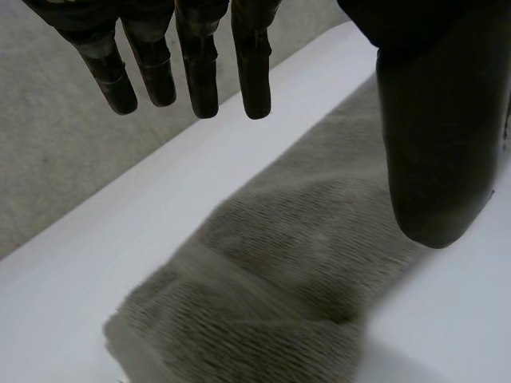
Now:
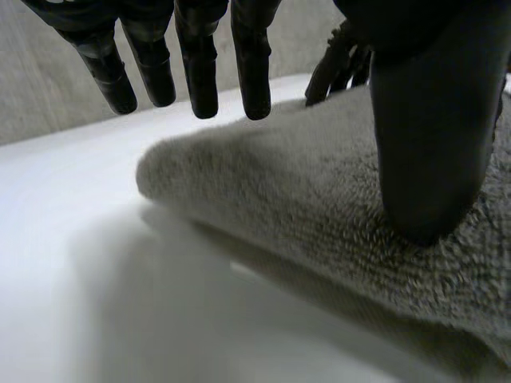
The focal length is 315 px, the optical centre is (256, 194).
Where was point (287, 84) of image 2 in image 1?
[338, 38]
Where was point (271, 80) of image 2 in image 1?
[314, 40]
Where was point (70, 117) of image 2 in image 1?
[170, 127]
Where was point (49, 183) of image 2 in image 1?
[229, 172]
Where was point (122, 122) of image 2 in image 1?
[217, 117]
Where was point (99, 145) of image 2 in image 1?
[227, 138]
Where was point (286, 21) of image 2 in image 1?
out of view
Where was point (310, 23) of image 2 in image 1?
out of view
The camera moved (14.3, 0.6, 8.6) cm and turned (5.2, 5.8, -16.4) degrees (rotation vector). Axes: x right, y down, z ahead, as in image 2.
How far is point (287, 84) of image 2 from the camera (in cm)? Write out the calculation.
In image 1: (338, 38)
Lens distortion: small
Corrected for the turn = (338, 38) rotated by (-5.2, -5.8, 16.4) degrees = (337, 98)
Disparity in x = 337 - 287 = 50 px
Pixels from centre = 337 - 256 = 81 px
Depth = (focal length * move right - pixels from centre * move ahead) / disparity = (315 * 14.3 - 81 * 8.6) / 50 = (4504.5 - 696.6) / 50 = 3807.9 / 50 = 76.2 cm
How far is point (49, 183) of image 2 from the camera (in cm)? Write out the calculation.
In image 1: (229, 172)
Lens distortion: small
Corrected for the turn = (229, 172) rotated by (-5.2, -5.8, 16.4) degrees = (200, 189)
Disparity in x = 200 - 49 = 151 px
Pixels from centre = 200 - 256 = -56 px
Depth = (focal length * move right - pixels from centre * move ahead) / disparity = (315 * 14.3 - (-56) * 8.6) / 151 = (4504.5 - (-481.6)) / 151 = 4986.1 / 151 = 33.0 cm
